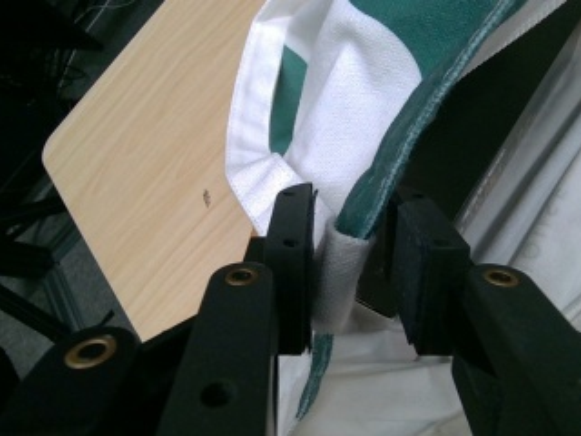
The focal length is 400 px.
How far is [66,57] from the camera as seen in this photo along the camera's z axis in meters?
1.637

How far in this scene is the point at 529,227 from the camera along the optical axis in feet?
0.608

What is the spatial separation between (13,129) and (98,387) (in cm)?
154.0

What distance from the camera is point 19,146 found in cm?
133.4

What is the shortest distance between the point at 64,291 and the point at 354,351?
1.296m

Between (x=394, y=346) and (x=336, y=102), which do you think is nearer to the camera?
(x=336, y=102)

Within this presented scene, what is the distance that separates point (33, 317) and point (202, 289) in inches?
43.45

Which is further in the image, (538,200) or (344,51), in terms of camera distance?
(538,200)

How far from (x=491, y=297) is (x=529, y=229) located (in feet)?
0.478

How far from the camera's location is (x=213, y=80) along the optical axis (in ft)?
1.158

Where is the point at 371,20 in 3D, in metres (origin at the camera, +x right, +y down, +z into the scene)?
(0.028, -0.067, 0.132)

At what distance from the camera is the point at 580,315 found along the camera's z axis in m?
0.160

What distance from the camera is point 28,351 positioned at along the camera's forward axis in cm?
126.1

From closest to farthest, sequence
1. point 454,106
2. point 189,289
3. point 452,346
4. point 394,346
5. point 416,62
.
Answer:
point 452,346
point 416,62
point 454,106
point 394,346
point 189,289

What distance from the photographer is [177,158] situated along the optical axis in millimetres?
346

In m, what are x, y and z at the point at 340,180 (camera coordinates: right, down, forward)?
(0.016, -0.012, 0.128)

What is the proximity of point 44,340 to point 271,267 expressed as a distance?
1.419 meters

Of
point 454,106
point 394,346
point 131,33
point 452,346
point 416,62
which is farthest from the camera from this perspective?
point 131,33

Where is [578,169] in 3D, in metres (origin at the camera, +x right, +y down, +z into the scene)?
(0.146, -0.024, 0.186)

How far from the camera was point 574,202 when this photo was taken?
7.17 inches

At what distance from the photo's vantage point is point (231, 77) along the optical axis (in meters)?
0.345

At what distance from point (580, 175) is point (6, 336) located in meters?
1.593

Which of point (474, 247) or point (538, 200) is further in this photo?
point (474, 247)
